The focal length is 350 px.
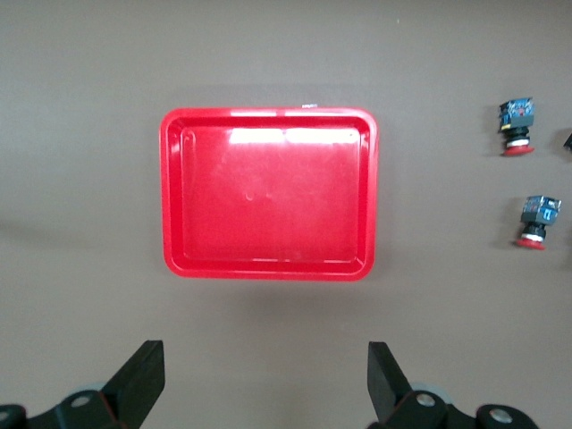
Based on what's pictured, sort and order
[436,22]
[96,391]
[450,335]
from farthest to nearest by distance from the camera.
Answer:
1. [450,335]
2. [436,22]
3. [96,391]

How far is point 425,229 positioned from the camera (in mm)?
565

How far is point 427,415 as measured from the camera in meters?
0.098

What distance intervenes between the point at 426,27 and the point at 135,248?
58.6 cm

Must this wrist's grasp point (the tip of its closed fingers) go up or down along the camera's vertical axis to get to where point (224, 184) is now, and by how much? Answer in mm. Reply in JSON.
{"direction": "up", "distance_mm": 118}

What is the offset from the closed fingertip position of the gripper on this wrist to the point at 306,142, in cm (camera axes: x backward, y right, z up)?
(-38.5, 3.8, 18.2)

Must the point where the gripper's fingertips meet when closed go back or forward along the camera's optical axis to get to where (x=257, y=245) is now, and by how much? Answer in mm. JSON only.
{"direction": "forward", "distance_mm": 418}

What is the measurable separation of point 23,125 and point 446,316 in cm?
77.8

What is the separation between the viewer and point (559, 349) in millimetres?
587

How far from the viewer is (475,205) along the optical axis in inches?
21.91

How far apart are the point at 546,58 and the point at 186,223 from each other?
61.6 cm

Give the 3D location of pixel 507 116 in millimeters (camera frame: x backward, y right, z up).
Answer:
(-520, 331, 154)

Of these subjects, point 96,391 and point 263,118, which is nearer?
point 96,391

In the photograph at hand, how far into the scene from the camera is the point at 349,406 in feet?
2.022

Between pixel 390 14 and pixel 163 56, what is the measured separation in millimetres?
355

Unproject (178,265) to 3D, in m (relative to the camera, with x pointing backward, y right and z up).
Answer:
(-0.560, -0.179, -0.077)

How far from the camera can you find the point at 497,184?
21.65 inches

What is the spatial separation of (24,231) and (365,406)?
67.4 centimetres

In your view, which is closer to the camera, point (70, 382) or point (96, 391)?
point (96, 391)

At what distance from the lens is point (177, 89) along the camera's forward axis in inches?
21.61

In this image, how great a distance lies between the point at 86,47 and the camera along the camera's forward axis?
54.5 cm

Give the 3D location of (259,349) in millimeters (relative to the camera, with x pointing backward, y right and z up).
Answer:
(-609, -51, -232)

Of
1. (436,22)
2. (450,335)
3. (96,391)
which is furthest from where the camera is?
(450,335)

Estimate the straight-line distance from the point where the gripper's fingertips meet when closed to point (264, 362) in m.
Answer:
0.488

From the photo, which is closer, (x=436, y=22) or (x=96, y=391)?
(x=96, y=391)

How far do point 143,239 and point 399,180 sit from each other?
0.439m

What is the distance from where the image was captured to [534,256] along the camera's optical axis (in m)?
0.566
